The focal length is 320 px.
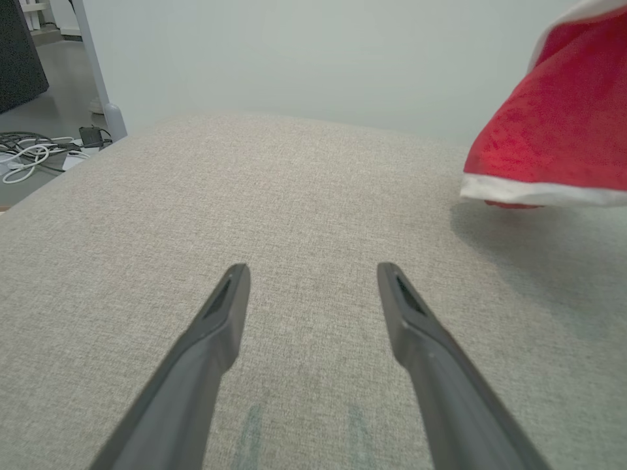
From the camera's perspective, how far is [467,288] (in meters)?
0.201

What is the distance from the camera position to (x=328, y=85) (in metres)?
0.681

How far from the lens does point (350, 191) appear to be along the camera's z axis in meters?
0.281

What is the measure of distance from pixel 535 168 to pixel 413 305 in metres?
0.173

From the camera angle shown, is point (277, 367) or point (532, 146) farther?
point (532, 146)

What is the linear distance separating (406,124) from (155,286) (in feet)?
2.101

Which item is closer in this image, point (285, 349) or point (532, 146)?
point (285, 349)

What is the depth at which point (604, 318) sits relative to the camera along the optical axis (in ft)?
0.614

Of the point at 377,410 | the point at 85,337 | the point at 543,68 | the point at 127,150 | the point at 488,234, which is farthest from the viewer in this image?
the point at 127,150

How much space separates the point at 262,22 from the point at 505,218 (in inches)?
23.85

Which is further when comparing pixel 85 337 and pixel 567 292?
pixel 567 292

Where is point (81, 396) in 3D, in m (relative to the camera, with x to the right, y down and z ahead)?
(-0.114, 0.079, 0.151)

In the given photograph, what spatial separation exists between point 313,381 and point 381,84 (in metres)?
0.648

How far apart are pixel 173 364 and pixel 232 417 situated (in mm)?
98

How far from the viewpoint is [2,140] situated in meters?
1.088

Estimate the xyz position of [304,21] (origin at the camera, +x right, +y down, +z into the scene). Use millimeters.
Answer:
(-18, -407, 622)

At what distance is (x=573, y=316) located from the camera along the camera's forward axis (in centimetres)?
18.8

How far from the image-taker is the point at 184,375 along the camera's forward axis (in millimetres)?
65

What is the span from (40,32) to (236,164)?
332.9cm

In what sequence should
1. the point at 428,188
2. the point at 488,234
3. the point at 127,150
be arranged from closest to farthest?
the point at 488,234
the point at 428,188
the point at 127,150

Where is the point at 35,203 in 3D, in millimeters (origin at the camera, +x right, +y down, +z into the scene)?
(-237, -27, 272)

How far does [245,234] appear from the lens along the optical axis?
0.230 metres

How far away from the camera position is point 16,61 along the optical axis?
4.319 ft
